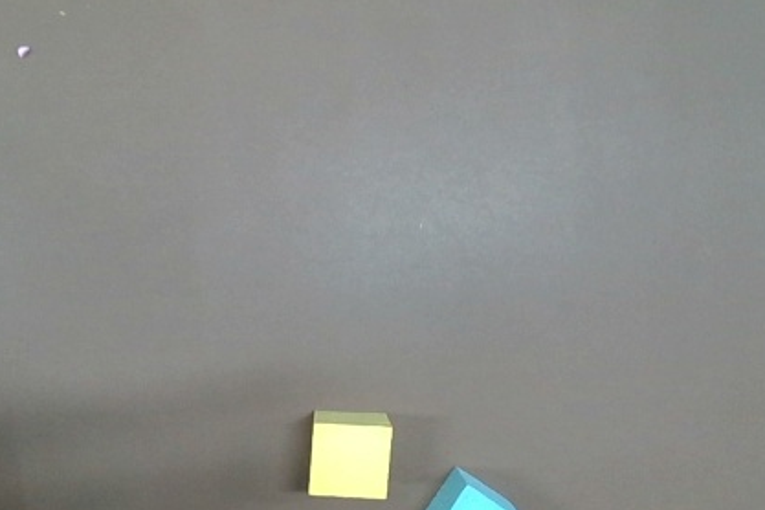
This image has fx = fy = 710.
**width check, the yellow cube vs 6 in: is it wider
(Y/N)**
N

**Say the depth of the yellow cube. No need to be exact.**
approximately 22 in

